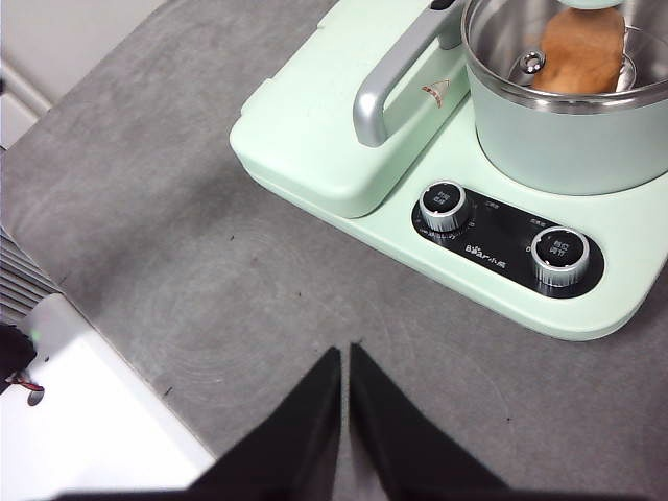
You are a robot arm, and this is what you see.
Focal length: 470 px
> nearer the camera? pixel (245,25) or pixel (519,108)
pixel (519,108)
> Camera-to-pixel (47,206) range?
around 62.9 centimeters
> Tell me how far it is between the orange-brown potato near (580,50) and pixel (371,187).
around 16.0 centimeters
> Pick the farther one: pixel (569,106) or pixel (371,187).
pixel (371,187)
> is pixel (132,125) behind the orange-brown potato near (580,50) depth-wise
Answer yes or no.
yes
